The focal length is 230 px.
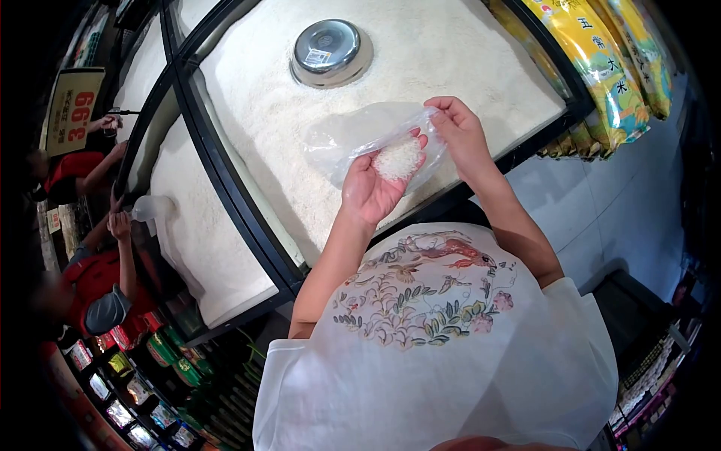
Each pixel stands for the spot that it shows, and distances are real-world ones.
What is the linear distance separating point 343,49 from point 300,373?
535mm

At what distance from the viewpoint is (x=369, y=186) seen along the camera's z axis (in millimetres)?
295

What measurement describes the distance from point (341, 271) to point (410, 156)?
0.18 m

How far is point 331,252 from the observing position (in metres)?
0.32

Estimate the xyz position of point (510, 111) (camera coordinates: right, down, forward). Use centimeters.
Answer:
(32.4, -24.5, 41.3)

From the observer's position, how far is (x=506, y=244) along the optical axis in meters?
0.27

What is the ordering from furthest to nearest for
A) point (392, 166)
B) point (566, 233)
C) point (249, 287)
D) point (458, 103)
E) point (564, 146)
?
point (566, 233) > point (249, 287) > point (564, 146) > point (392, 166) > point (458, 103)

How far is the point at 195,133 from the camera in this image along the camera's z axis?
414mm

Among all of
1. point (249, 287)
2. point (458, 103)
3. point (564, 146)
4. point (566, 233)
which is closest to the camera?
point (458, 103)

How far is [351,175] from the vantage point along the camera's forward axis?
29.1 cm

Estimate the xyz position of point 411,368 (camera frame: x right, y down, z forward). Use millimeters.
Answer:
(34, 117, 153)

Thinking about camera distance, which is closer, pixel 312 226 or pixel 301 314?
pixel 301 314

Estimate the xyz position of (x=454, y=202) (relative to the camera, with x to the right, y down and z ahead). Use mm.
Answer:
(154, -31, 390)

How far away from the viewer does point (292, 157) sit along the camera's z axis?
0.50m

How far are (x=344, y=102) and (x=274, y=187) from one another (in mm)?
255

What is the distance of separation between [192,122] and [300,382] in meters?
0.59

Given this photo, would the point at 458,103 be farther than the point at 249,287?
No

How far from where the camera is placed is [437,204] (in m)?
0.39

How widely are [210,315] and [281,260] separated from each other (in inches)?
28.29

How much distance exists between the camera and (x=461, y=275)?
200 mm

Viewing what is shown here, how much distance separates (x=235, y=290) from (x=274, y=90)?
2.279 ft

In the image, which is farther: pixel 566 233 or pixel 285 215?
pixel 566 233

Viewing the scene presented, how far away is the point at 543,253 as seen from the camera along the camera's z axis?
252 millimetres
